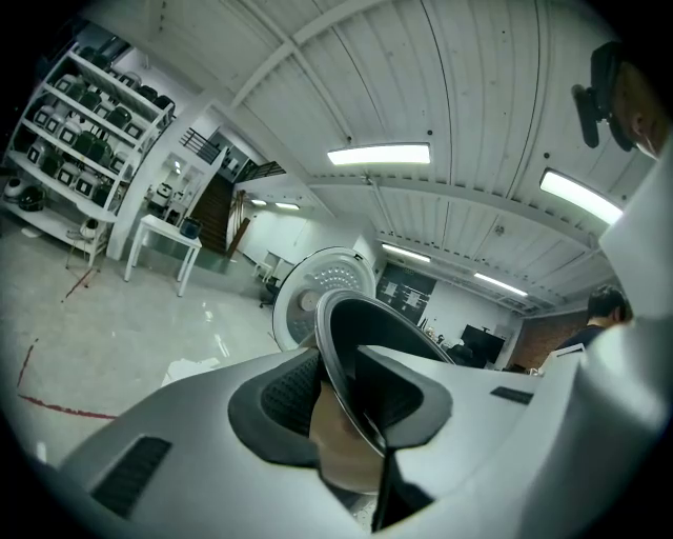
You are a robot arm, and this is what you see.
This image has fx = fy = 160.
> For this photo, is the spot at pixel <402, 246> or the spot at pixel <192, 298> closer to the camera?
The spot at pixel <192, 298>
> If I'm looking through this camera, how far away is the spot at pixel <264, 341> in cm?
191 cm
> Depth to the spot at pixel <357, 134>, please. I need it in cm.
166 cm
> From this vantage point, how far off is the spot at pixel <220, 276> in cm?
255 cm
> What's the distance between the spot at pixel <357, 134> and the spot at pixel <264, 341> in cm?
298 cm
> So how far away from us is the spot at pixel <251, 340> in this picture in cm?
178 cm
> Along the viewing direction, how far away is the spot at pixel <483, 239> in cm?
222 cm
